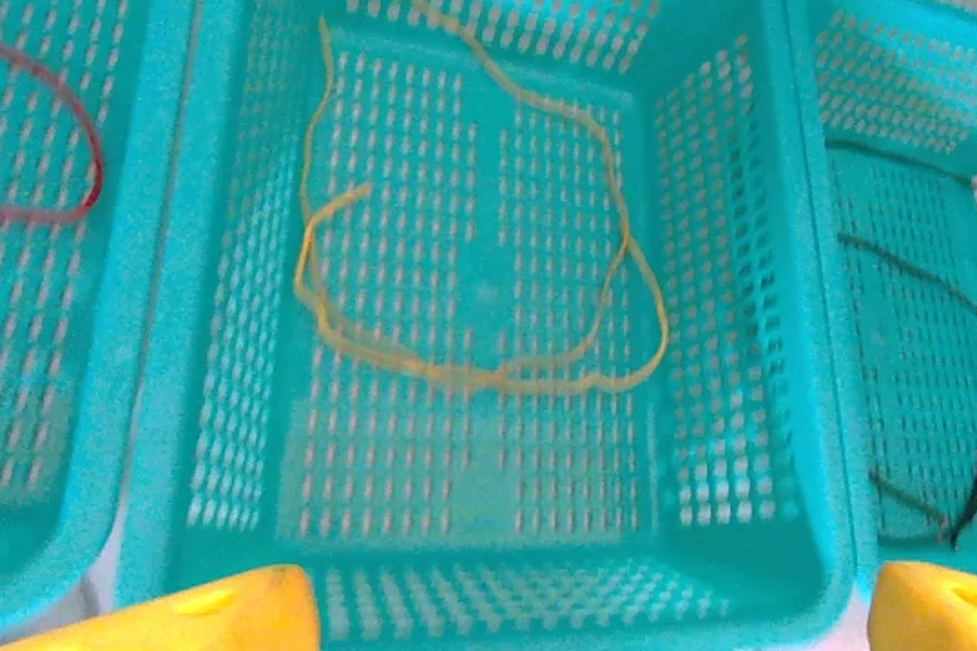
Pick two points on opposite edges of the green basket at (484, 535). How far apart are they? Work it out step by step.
Actual size ≈ 26.0 cm
Edge pixels: (158, 296), (818, 296)
Apparent size = 818 − 158 = 660 px
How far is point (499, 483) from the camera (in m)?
0.35
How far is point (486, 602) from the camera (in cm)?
27.6
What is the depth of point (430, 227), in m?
0.37
